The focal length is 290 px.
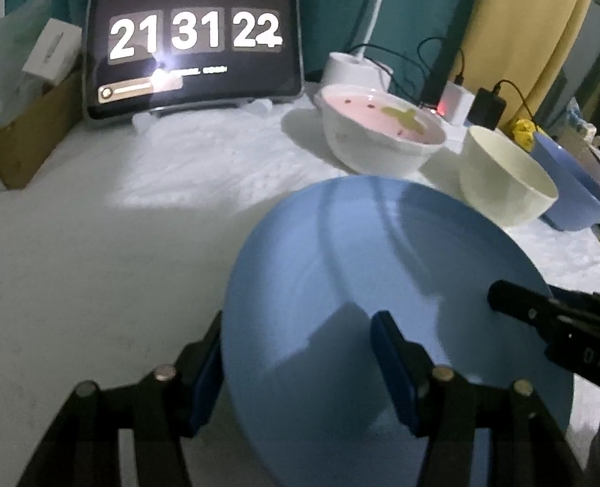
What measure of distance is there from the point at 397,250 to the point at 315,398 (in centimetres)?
9.6

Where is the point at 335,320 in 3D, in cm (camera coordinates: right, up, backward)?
(1.6, -3.5, -12.9)

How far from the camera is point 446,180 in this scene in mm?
282

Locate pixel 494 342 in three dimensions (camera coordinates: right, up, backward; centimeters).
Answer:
(11.4, -5.8, -13.3)

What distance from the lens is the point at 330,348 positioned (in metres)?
0.12

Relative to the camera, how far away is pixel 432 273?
0.16 metres

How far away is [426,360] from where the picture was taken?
0.274 feet

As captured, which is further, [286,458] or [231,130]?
[231,130]

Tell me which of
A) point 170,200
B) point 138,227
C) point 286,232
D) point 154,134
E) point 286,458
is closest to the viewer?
point 286,458

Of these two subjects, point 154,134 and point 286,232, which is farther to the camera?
point 154,134

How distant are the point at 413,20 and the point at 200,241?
0.42 metres

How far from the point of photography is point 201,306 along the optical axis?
14.1 centimetres

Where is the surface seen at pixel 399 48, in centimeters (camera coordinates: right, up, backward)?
(15.1, 29.5, -34.4)

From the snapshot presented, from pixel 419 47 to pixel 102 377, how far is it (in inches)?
20.15

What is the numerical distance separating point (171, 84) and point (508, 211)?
0.35 metres

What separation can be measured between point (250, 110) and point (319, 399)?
0.951 feet

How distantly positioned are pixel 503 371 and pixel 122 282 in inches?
8.67

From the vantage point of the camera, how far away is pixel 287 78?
0.30m

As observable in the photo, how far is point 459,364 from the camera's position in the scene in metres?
0.12

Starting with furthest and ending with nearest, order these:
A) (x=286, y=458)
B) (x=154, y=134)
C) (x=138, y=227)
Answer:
1. (x=154, y=134)
2. (x=138, y=227)
3. (x=286, y=458)

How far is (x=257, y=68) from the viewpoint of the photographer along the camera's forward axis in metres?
0.28

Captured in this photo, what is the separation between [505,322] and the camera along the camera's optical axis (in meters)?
0.14
